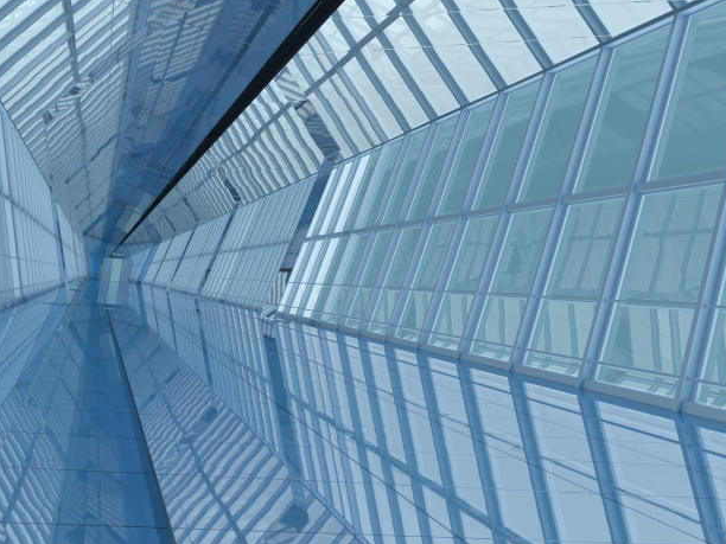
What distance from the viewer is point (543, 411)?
8834 millimetres

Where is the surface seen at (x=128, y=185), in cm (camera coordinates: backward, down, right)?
(-3647, -299, -834)

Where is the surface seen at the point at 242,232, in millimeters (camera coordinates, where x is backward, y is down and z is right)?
(-44671, -1670, -5172)

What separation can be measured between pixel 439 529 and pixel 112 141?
900 inches

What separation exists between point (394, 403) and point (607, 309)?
14.4ft

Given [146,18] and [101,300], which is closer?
[146,18]

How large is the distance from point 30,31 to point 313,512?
502 inches

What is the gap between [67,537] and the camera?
3485 millimetres

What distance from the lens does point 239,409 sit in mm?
7181

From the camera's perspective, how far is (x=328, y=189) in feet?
85.4

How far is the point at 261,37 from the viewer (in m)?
11.8

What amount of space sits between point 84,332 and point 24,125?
38.1 feet

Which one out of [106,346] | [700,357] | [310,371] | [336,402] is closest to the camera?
[336,402]

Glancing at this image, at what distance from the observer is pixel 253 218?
44786mm

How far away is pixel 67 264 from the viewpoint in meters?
42.9

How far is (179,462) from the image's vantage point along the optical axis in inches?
196

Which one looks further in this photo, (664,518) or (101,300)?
(101,300)

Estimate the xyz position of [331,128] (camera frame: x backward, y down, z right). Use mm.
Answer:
(-21182, -2909, -657)

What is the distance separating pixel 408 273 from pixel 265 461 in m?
14.6

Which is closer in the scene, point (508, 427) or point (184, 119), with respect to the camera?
point (508, 427)

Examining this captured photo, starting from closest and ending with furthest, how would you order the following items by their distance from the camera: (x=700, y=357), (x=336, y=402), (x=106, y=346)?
1. (x=336, y=402)
2. (x=700, y=357)
3. (x=106, y=346)

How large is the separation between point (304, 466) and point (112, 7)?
873 centimetres

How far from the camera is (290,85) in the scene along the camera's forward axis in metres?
14.9
